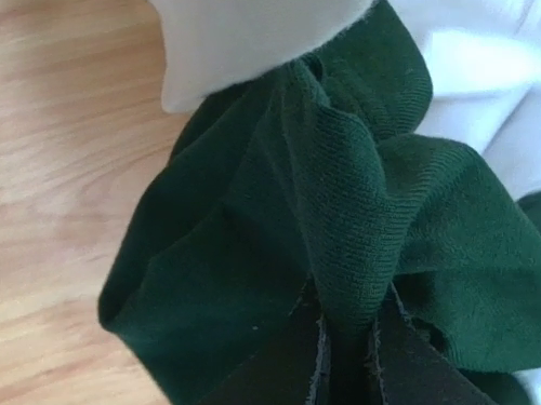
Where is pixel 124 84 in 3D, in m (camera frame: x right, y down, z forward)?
(-0.064, -0.053, 0.324)

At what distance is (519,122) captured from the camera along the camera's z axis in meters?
0.316

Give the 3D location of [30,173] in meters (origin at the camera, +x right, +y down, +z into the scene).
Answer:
(-0.105, -0.013, 0.325)

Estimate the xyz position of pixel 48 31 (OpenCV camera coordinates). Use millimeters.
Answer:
(-93, -73, 311)

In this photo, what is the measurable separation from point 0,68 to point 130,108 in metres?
0.055

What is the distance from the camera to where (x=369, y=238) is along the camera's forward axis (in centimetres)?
11.7

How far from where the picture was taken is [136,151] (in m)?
0.333

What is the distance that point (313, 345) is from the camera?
0.337ft

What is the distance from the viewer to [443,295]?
141 millimetres

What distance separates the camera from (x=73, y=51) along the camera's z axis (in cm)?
31.5

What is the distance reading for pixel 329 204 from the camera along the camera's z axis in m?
0.119

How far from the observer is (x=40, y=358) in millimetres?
350

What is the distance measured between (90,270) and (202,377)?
198 millimetres

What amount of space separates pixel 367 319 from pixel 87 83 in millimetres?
239

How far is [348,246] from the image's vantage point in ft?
0.385
